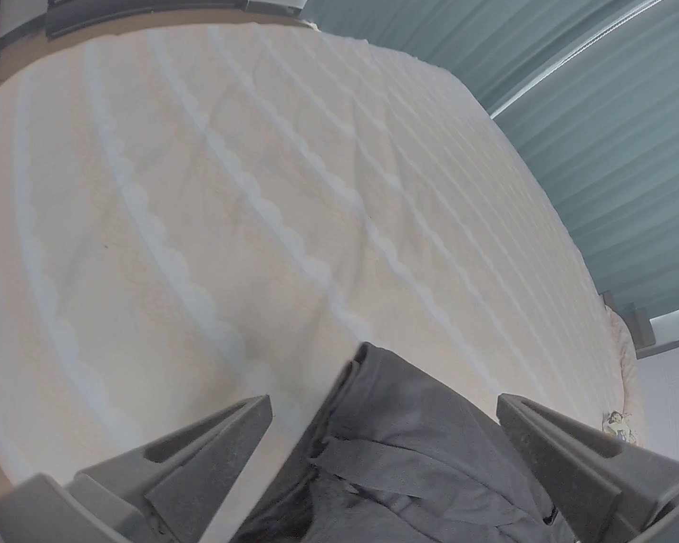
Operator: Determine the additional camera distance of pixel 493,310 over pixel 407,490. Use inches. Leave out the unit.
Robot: 6.2
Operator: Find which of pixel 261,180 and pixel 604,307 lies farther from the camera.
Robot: pixel 604,307
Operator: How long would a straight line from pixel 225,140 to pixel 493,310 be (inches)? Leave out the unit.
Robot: 13.8
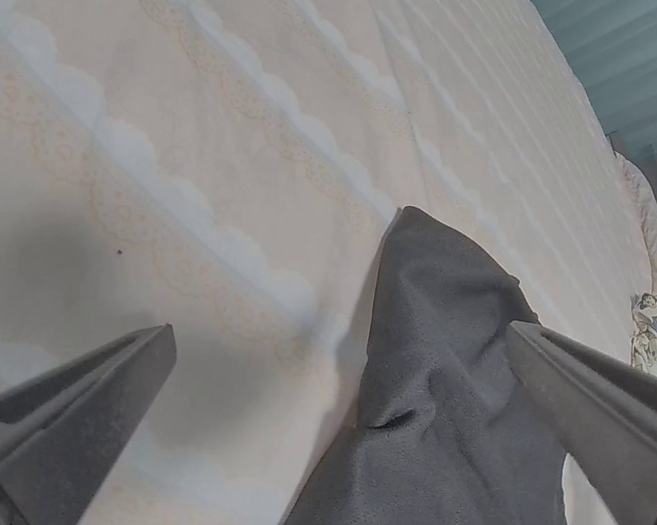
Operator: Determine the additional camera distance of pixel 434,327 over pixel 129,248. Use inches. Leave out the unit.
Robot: 2.4
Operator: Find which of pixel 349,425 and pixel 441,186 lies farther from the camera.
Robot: pixel 441,186
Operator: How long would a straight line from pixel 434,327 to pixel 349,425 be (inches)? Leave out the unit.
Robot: 2.4
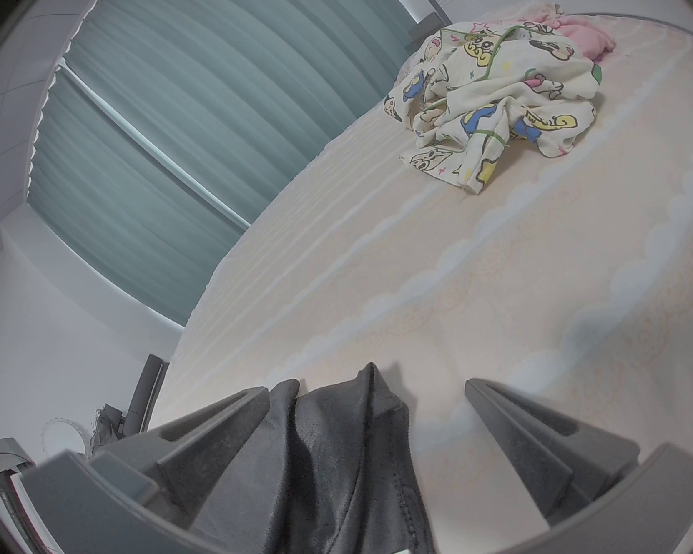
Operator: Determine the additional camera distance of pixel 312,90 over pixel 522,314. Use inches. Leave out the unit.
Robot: 39.1
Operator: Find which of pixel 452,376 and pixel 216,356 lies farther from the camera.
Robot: pixel 216,356
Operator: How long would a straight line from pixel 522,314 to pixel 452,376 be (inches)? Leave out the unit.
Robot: 1.6
